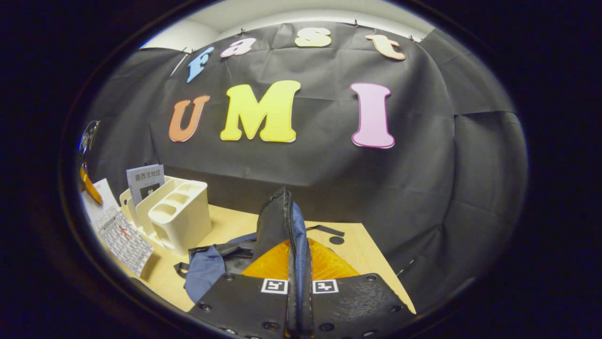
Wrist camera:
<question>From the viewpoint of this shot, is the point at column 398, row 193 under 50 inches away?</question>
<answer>yes</answer>
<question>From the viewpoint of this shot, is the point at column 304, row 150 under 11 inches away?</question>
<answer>no</answer>
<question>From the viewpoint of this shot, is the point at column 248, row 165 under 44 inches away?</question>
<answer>yes</answer>
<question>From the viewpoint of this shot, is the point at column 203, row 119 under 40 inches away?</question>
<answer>yes</answer>
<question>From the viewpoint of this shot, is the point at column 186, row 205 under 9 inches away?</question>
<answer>no</answer>
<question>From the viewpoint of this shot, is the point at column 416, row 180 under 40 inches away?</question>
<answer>yes</answer>
